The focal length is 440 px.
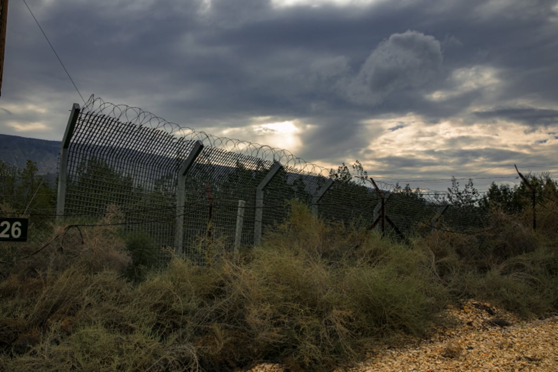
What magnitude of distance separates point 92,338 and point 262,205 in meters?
5.39

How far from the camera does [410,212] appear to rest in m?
12.5

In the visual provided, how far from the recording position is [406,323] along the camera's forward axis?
5.12 meters

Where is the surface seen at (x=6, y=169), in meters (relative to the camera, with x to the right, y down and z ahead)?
(-11.17, -0.68, 18.03)

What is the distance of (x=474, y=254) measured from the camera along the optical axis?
33.2 ft

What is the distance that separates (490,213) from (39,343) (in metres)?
11.0

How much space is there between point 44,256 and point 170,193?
2292 millimetres

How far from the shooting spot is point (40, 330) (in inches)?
175

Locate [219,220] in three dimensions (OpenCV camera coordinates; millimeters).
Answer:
(-1114, 642, 8273)

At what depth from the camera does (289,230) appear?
28.2 feet

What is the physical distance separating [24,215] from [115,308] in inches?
97.4

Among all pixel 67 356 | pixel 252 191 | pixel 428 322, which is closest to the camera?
pixel 67 356

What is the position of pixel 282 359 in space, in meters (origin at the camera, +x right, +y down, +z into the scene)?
(0.03, 1.69, 4.28)

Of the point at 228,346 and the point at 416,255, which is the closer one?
the point at 228,346

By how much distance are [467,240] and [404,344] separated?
6.30 meters

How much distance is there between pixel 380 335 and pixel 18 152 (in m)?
56.0

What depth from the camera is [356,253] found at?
282 inches

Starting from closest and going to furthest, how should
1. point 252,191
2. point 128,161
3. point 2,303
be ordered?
point 2,303 < point 128,161 < point 252,191

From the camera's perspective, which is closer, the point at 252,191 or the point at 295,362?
the point at 295,362

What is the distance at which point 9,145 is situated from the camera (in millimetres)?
55750

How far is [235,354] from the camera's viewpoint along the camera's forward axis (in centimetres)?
431

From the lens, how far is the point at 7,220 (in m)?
4.63

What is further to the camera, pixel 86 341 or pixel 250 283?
pixel 250 283
